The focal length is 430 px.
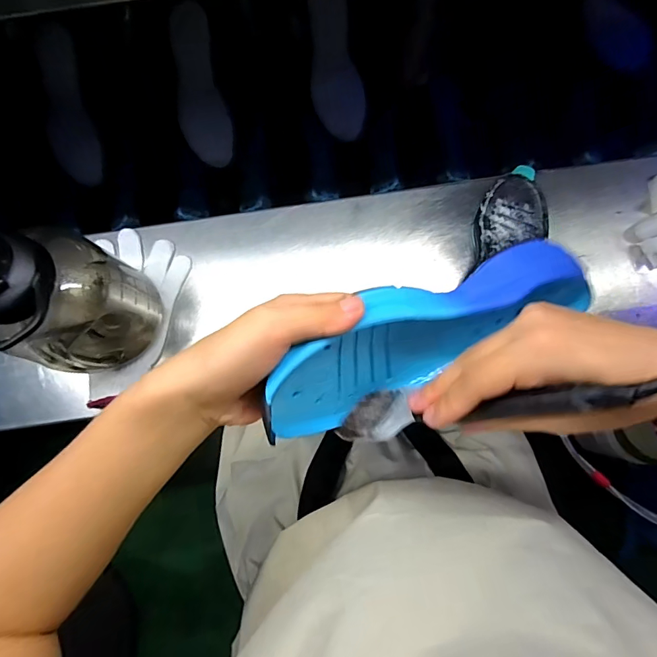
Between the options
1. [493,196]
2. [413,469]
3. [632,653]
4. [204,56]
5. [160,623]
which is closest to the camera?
[632,653]

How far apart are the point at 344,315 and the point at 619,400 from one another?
0.13 metres

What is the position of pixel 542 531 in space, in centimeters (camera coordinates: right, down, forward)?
(13.8, 13.0, 28.5)

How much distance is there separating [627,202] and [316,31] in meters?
0.48

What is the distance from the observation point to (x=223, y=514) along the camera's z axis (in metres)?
0.53

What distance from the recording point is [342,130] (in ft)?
2.00

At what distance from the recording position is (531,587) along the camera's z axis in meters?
0.24

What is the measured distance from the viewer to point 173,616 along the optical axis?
1275 millimetres

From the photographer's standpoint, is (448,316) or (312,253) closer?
(448,316)

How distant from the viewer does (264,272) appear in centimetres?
55.2

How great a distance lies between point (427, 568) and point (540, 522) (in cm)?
9.9

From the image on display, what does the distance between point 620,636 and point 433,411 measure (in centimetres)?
12.9

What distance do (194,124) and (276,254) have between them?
23.5cm

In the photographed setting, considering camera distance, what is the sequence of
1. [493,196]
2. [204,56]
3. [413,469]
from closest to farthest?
[413,469] < [493,196] < [204,56]

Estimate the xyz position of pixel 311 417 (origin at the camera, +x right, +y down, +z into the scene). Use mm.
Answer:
(-10, 54, 269)

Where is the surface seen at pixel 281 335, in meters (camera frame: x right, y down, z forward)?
(-0.023, 0.003, 0.211)

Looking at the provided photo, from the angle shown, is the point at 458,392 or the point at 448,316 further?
the point at 448,316

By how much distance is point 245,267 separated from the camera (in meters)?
0.56

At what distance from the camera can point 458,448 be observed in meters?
0.47

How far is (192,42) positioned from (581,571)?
700mm

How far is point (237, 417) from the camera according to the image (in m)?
0.24

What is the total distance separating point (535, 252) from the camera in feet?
0.93
